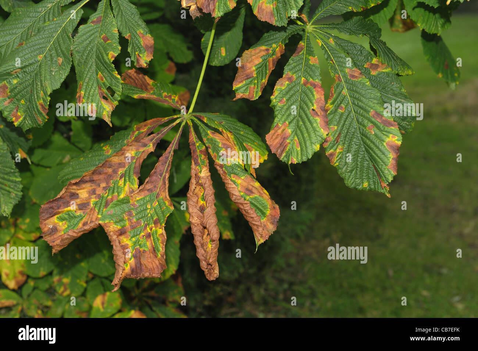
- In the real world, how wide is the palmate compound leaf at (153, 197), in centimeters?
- 25.0 centimeters.
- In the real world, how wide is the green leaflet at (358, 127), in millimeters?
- 74 millimeters.
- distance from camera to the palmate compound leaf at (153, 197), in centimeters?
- 68.4 centimeters.
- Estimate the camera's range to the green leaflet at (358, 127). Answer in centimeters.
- 68.2 centimeters.
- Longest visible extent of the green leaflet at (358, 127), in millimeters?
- 180 millimeters.
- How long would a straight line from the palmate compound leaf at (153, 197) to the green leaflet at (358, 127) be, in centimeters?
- 23.0 centimeters.
